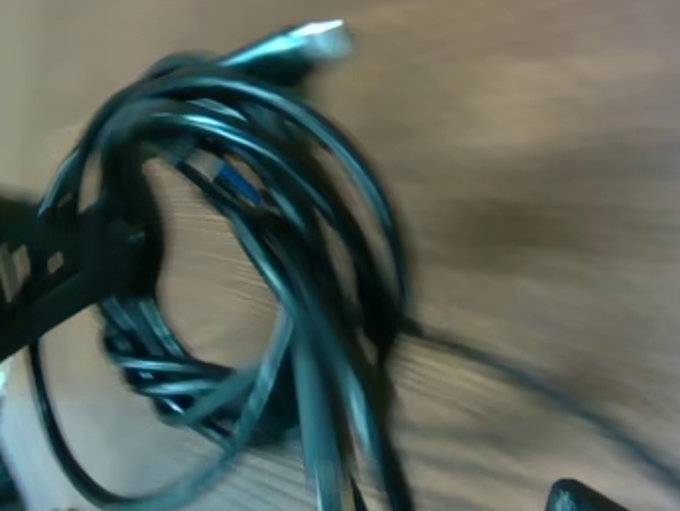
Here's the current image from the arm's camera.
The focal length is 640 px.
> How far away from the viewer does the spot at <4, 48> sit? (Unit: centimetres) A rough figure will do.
approx. 84 cm
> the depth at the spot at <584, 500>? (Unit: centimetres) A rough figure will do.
approx. 9 cm
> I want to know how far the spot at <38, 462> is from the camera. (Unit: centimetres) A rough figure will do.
approx. 63 cm
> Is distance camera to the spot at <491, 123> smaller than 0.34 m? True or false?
true
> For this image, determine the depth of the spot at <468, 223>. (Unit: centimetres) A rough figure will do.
approx. 23 cm
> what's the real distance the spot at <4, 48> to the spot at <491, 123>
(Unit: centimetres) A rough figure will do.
approx. 84 cm
